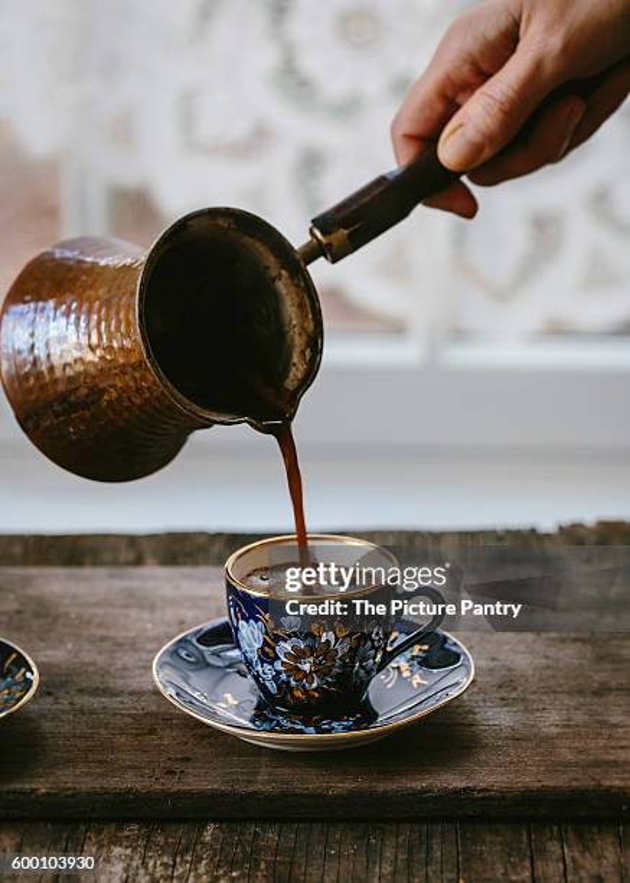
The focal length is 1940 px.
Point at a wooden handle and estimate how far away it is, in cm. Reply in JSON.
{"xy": [401, 192], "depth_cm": 83.7}
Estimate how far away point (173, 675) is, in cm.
74.7
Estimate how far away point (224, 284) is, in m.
0.77
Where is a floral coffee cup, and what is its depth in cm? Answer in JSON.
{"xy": [315, 624], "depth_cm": 71.2}
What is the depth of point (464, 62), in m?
0.94
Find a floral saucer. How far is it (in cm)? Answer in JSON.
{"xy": [254, 720], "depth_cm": 72.2}
